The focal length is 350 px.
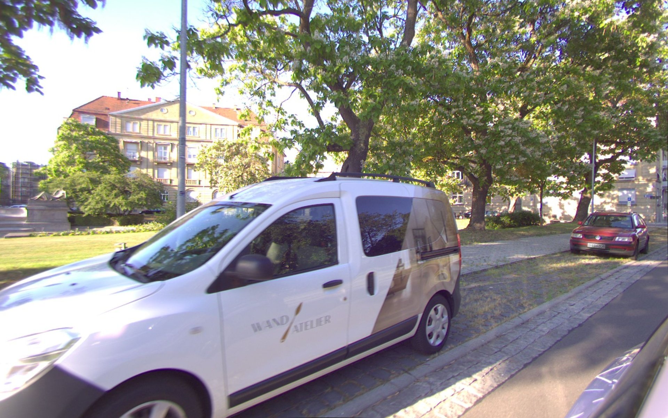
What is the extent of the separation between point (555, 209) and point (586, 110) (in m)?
44.7

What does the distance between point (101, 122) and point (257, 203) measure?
74.1 metres

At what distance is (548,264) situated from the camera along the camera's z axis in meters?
8.96

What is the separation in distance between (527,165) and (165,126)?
64729 millimetres

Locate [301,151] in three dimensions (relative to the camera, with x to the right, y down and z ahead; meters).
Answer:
(-1.01, -1.83, 12.34)

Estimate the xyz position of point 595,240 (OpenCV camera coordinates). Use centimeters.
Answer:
(831, 108, 1082)

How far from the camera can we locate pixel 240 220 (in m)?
2.39

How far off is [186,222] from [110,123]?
239 ft

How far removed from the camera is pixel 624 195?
47.8 m

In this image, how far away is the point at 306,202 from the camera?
272 cm

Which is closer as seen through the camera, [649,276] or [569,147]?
[649,276]

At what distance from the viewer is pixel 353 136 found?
1106cm

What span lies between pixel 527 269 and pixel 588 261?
9.37 feet

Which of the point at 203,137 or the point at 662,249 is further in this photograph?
the point at 203,137

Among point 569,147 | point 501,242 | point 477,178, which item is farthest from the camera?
point 569,147

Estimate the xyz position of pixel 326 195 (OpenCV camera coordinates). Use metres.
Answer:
(-0.02, -0.08, 2.86)

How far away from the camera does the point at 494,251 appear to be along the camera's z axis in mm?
10754

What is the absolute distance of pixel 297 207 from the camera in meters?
2.63

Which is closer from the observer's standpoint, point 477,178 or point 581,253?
point 581,253

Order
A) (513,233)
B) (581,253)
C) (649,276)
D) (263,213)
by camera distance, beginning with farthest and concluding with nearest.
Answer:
(513,233) → (581,253) → (649,276) → (263,213)

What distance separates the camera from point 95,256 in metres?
2.91

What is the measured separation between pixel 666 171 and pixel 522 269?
194 ft

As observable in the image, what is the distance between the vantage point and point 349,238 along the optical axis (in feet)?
11.8
